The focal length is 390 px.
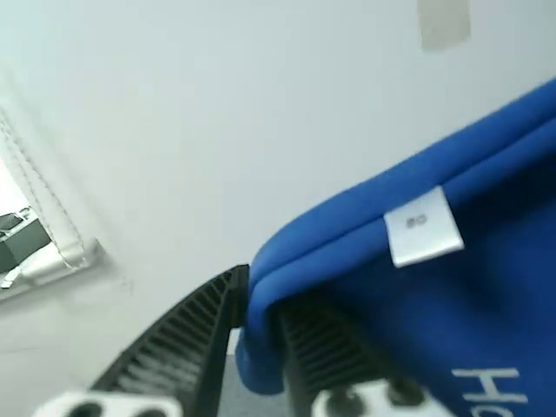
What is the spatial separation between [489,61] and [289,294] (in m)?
0.52

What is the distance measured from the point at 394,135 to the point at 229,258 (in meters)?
0.29

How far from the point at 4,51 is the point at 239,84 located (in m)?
0.29

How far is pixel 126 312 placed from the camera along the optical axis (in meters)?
0.63

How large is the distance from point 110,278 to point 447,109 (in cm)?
54.3

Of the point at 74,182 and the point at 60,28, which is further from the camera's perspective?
the point at 74,182

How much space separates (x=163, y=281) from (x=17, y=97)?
0.32 metres

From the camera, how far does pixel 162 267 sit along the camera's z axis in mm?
597

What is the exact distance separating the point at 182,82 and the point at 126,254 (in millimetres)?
267

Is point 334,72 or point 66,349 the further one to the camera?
point 66,349

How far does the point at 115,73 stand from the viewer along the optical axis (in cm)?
49.6

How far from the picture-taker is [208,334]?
98mm

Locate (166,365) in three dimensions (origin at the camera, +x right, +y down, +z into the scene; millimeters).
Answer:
(-24, 34, 86)

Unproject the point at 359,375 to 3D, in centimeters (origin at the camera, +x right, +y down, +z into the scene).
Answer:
(1.7, 3.5, 8.3)

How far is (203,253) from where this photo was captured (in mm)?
588

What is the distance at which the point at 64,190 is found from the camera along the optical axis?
55.0cm

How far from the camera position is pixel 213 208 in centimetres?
56.2

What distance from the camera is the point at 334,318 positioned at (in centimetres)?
10.4

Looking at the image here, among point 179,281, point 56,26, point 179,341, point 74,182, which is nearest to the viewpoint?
point 179,341

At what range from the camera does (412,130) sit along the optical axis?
531 mm

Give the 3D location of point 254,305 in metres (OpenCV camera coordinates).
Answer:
(-0.007, 0.028, 0.116)

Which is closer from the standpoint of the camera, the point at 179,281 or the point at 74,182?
the point at 74,182

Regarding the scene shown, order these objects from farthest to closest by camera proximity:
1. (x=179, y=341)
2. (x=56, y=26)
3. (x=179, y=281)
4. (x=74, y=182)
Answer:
(x=179, y=281) > (x=74, y=182) > (x=56, y=26) > (x=179, y=341)
